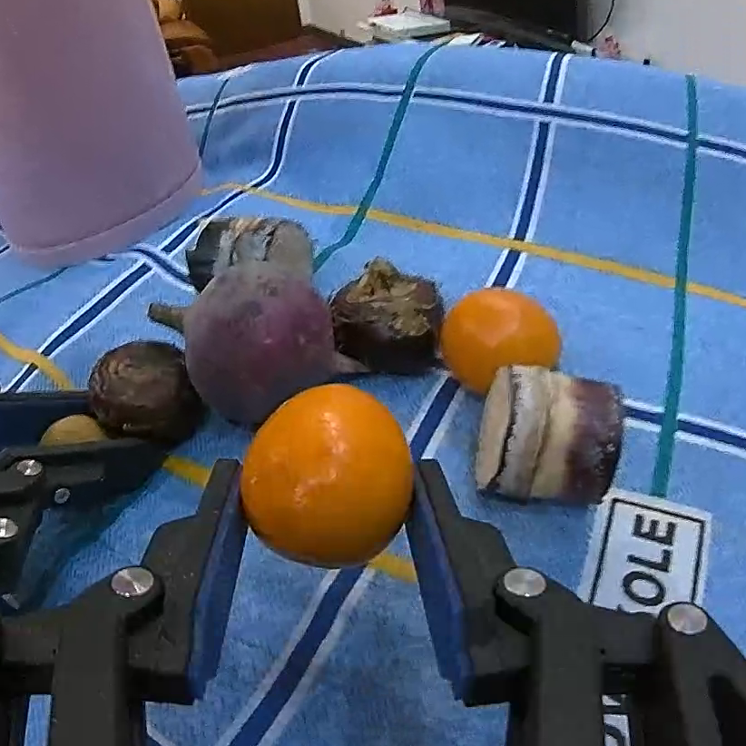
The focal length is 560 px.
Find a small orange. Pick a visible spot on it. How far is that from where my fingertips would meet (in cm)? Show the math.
Where the fingertips would meet: pixel (327, 486), depth ~ 12.9 cm
Small orange: pixel (495, 327), depth ~ 16.9 cm
Forward = object depth - fingertip depth = 16.9 - 12.9 = 4.0 cm
Right of the fingertips ~ 5.2 cm
Down from the fingertips ~ -3.8 cm
Distance = sqrt(forward**2 + right**2 + down**2) = sqrt(4.0**2 + 5.2**2 + (-3.8)**2) = 7.6 cm
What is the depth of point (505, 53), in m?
0.28
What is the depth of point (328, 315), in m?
0.18
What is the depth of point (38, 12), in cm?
21.4
